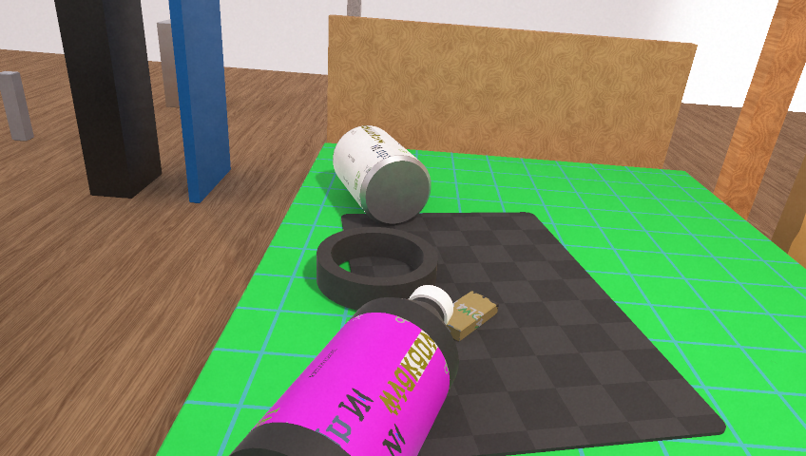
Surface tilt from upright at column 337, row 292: 0 degrees
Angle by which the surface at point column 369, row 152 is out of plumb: 58 degrees
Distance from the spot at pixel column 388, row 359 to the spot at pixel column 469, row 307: 16.0 cm
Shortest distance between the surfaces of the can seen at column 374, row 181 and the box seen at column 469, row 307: 14.0 cm
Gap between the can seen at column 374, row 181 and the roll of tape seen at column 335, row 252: 4.2 cm
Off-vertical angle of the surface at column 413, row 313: 77 degrees
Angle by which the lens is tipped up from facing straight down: 64 degrees
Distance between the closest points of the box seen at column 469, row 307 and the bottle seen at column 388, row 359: 2.2 cm
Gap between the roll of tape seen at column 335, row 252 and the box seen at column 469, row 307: 2.5 cm
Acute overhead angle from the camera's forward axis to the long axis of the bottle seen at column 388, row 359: 20 degrees
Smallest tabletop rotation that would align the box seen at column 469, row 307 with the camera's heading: 39 degrees
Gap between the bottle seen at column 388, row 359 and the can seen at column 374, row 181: 17.6 cm
